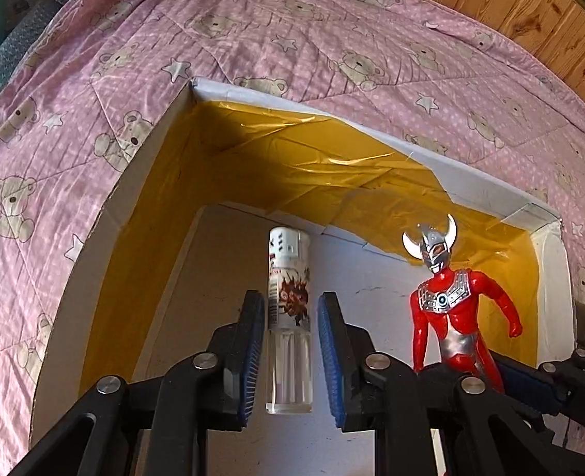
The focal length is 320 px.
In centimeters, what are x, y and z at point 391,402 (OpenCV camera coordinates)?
(2.3, 3.9, 6.6)

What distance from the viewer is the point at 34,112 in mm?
234

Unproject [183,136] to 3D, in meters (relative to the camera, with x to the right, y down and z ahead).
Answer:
(-0.053, -0.048, 0.141)

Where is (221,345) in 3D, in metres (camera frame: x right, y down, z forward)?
(-0.021, 0.033, 0.091)

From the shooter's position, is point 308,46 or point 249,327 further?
point 308,46

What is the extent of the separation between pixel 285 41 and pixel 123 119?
0.649 feet

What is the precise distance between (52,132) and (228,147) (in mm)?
190

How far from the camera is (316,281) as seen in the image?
0.751 ft

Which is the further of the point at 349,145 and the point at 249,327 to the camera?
the point at 349,145

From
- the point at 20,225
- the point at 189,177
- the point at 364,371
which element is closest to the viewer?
the point at 364,371

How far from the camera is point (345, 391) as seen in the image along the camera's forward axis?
2.88 inches

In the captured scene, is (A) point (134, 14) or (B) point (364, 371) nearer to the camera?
(B) point (364, 371)

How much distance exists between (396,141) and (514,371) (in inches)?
4.53

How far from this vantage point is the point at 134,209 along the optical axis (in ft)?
0.401

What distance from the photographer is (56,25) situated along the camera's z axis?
24.7cm

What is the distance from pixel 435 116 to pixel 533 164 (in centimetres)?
16.9

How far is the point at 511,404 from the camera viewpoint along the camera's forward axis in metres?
0.058

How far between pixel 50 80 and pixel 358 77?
35.6cm

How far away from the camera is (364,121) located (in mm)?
294

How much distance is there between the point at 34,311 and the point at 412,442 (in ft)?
0.839

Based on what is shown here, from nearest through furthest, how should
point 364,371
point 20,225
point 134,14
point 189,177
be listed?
point 364,371 → point 189,177 → point 20,225 → point 134,14

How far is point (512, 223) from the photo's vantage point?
162 mm

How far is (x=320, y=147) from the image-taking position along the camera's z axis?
0.152m
